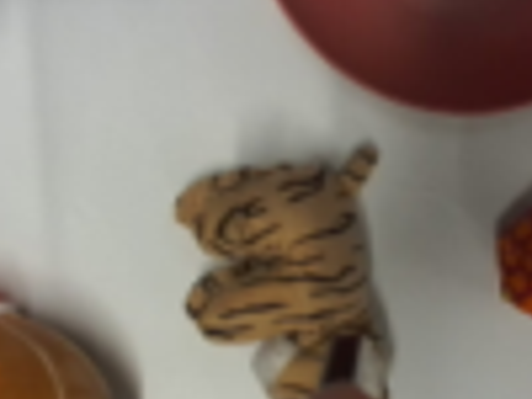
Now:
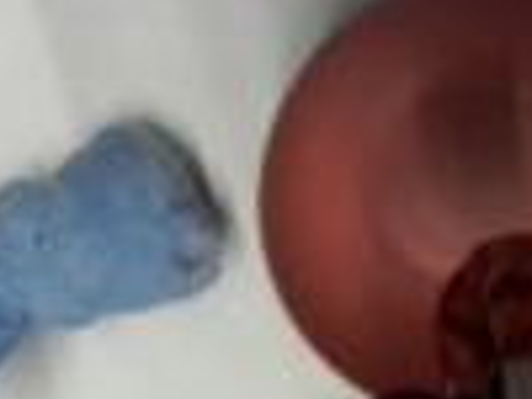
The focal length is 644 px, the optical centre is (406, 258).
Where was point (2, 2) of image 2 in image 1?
out of view
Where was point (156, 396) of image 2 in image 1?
[86, 67]
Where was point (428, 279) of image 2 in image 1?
out of view
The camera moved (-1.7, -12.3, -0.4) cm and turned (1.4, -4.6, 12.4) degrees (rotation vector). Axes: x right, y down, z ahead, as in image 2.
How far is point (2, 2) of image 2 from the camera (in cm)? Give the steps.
In image 1: out of view, so can't triangulate
Depth by eye ≈ 28.3 cm
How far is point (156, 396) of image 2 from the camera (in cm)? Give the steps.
In image 1: (86, 67)
Lens distortion: small
With the camera's turn undone = (86, 67) rotated by (-1.4, 4.6, -12.4) degrees = (119, 155)
Disparity in y = 155 - 396 = -241 px
Pixels from centre = 155 - 258 = -103 px
Depth = (focal length × move down - pixels from centre × move ahead) / disparity = (644 × (-12.3) - (-103) × (-0.4)) / (-241) = (-7921.2 - 41.2) / (-241) = -7962.4 / (-241) = 33.0 cm
